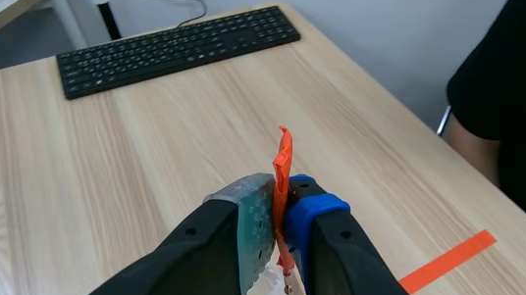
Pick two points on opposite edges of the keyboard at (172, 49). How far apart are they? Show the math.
Physical size ≈ 41.9 cm
Endpoints: (61, 78), (288, 19)
Size in the image = √((288 - 61)² + (78 - 19)²) = 235 px
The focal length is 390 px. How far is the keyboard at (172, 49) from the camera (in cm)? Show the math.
Distance from the camera = focal length · physical size / size in the image = 390 · 41.9 / 235 = 69.5 cm
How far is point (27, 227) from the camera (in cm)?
46.4
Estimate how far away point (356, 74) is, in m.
0.683
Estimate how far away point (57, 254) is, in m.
0.444
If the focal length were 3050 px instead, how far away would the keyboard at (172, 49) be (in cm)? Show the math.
Distance from the camera = focal length · physical size / size in the image = 3050 · 41.9 / 235 = 543.8 cm
